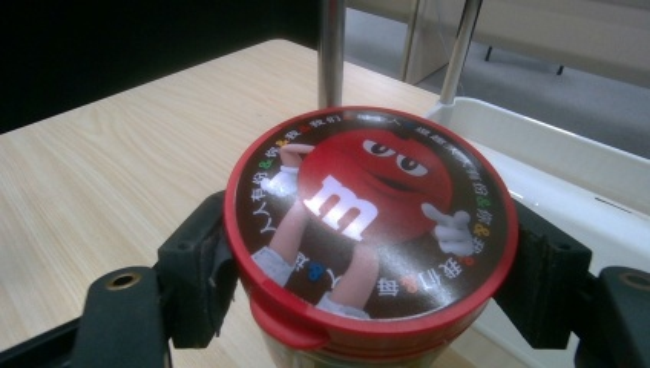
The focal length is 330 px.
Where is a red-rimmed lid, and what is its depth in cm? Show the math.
Location: (371, 221)
Endpoints: (227, 232), (515, 232)
Apparent size = 515 - 227 = 288 px
True size ≈ 6.1 cm
Distance = focal length × true size / apparent size = 330 × 6.1 / 288 = 7.0 cm
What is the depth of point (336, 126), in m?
0.093
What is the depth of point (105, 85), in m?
0.595
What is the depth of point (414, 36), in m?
1.582
